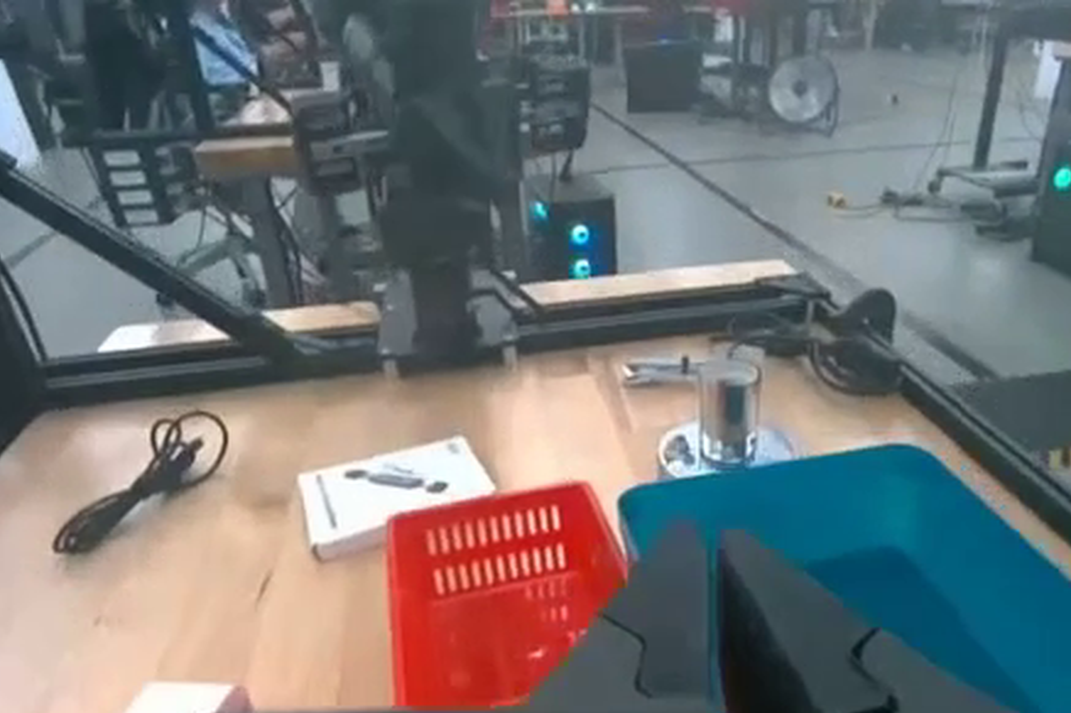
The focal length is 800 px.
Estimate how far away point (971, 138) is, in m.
4.53
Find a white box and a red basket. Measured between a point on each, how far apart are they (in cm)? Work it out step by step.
White box: pixel (427, 476), depth: about 54.5 cm
Red basket: pixel (503, 562), depth: about 45.6 cm
Difference in the image plane: about 8.2 cm
Depth difference = 54.5 - 45.6 = 8.9 cm
Straight-line distance = sqrt(difference in the image plane^2 + depth difference^2) = sqrt(8.2^2 + 8.9^2) = 12.1 cm
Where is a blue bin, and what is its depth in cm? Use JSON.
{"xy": [868, 515], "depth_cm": 47.9}
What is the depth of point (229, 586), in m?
0.47
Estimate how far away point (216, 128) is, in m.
1.79
